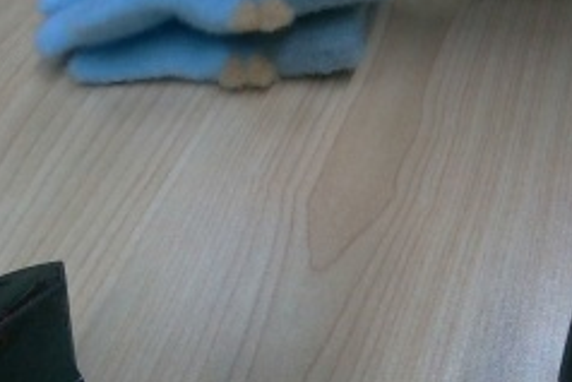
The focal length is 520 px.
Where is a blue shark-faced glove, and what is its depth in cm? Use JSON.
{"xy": [316, 46], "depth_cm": 16.5}
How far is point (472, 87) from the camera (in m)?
0.165
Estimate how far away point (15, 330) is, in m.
0.073
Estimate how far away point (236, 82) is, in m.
0.175
